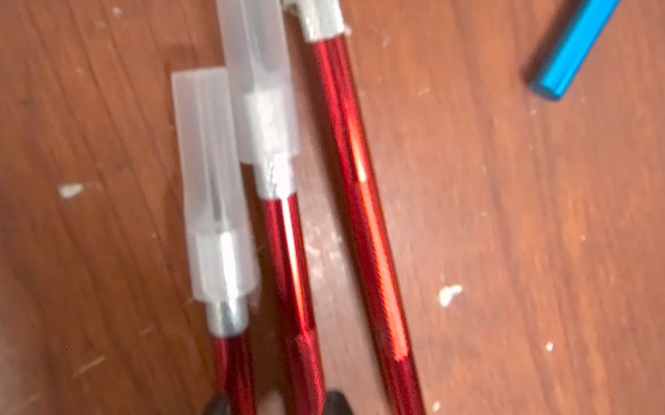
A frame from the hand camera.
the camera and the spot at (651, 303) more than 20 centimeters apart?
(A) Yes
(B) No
B
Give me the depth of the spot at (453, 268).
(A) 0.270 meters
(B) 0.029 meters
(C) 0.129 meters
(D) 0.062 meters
C
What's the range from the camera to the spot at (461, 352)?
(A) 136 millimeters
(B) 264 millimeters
A
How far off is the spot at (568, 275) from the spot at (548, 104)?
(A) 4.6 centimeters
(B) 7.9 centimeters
A
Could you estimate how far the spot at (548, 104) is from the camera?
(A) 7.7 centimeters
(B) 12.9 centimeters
B
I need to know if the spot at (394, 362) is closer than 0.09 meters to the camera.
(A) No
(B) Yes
A
